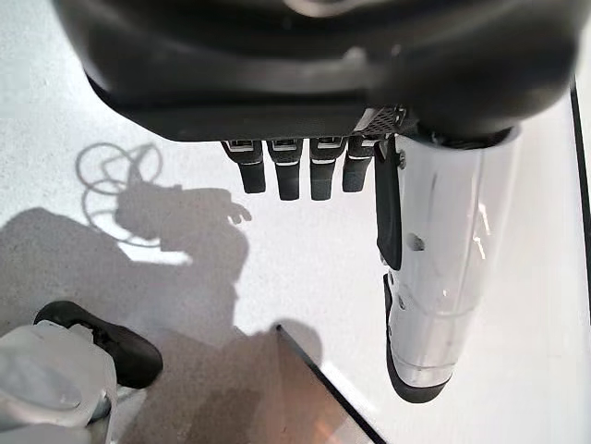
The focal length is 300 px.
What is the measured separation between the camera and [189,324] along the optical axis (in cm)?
47.4

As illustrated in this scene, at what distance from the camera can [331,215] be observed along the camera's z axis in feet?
2.080

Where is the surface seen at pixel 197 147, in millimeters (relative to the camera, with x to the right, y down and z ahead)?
(-182, -119, 516)

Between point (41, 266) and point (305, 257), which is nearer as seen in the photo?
point (41, 266)

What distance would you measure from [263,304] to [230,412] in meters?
0.174

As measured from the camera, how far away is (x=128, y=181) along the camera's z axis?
1.509 feet

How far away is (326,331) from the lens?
59.0 centimetres

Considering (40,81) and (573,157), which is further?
(573,157)

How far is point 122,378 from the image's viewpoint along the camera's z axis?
1.318 feet

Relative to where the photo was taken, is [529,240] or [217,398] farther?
[529,240]

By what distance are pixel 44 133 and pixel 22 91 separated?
0.065 meters

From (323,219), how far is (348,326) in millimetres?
225

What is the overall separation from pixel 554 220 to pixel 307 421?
44.36 inches

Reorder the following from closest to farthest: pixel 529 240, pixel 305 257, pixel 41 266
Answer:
pixel 41 266 → pixel 305 257 → pixel 529 240

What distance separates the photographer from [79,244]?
421mm

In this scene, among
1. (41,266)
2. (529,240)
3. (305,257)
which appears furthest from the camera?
(529,240)

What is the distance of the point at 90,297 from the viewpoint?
0.418 metres

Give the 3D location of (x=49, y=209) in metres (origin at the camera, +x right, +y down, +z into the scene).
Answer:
(-0.348, -0.009, 0.410)

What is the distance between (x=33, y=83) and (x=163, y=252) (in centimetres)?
29.8

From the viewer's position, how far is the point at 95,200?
43.7 cm

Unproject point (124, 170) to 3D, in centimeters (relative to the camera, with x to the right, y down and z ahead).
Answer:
(-27.3, -7.0, 45.9)

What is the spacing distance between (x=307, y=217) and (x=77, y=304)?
39.2 cm

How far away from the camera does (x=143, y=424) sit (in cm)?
42.8
